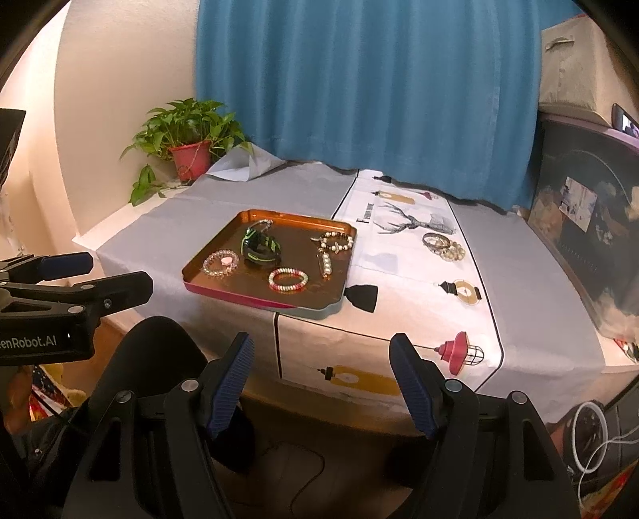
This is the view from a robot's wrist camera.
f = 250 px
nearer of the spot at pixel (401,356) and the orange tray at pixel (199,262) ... spot at pixel (401,356)
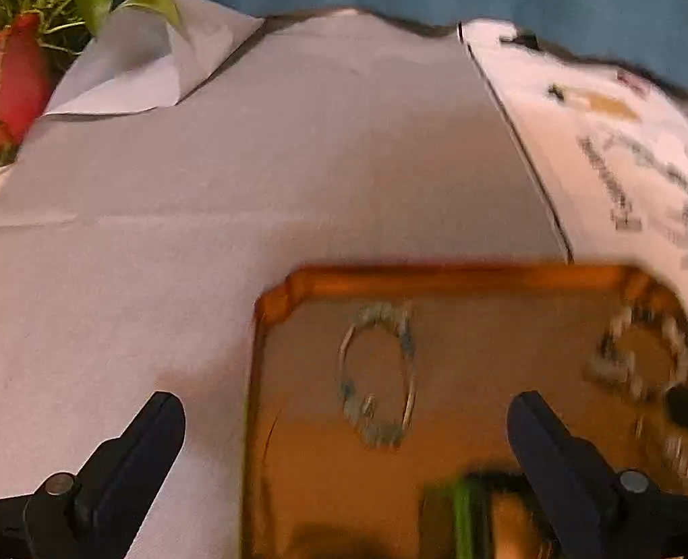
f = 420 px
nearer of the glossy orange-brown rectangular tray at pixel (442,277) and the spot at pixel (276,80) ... glossy orange-brown rectangular tray at pixel (442,277)
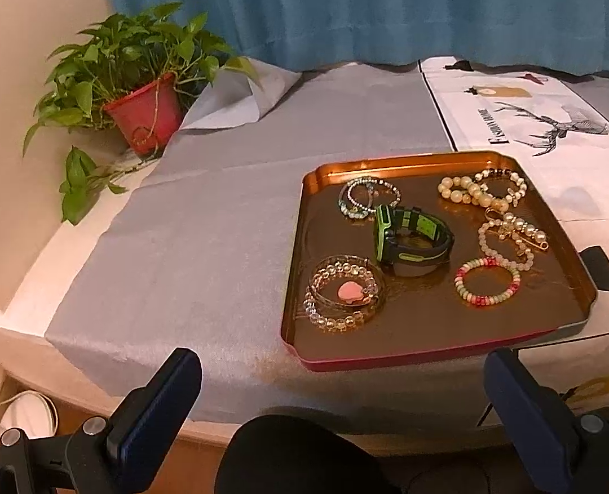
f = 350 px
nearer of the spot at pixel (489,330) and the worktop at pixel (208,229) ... spot at pixel (489,330)
